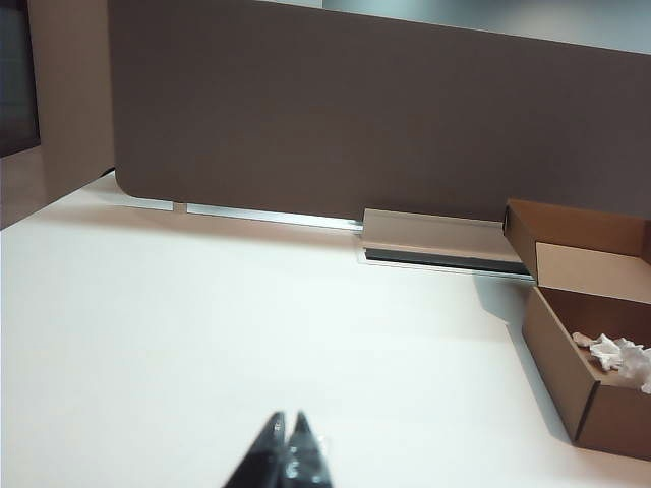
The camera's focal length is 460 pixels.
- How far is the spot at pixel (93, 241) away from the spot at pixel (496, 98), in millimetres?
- I get 639 mm.
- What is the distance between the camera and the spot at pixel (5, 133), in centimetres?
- 163.4 cm, roughly.
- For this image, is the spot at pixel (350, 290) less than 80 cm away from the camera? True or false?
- True
